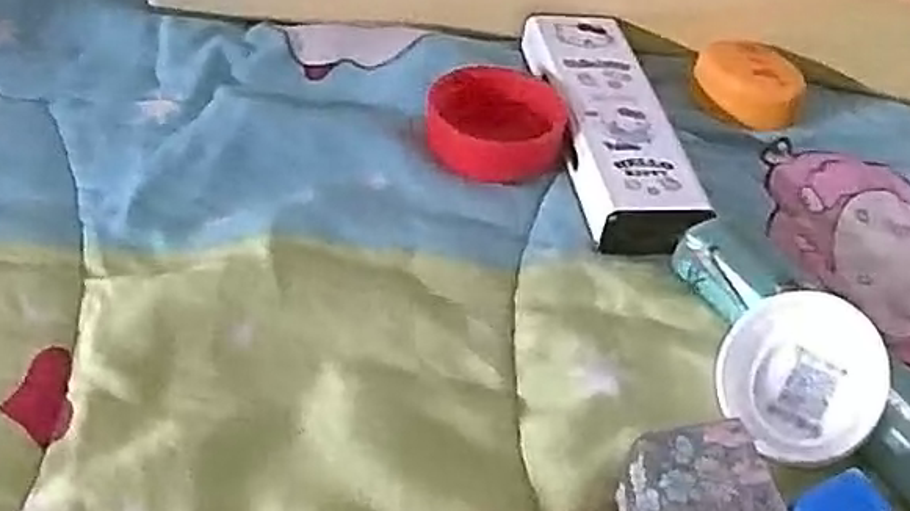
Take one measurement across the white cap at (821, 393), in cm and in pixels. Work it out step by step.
True size ≈ 3.1 cm
Opposite edges: (743, 315), (866, 438)
Size in pixels = √((866 - 743)² + (438 - 315)²) = 174 px
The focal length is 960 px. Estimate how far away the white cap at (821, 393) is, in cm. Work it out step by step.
Depth = focal length × true size / size in pixels = 960 × 3.1 / 174 = 17.1 cm
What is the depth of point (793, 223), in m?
0.21
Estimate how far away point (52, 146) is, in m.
0.19
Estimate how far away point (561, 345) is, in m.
0.18
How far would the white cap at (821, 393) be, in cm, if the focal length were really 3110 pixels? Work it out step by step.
Depth = focal length × true size / size in pixels = 3110 × 3.1 / 174 = 55.4 cm
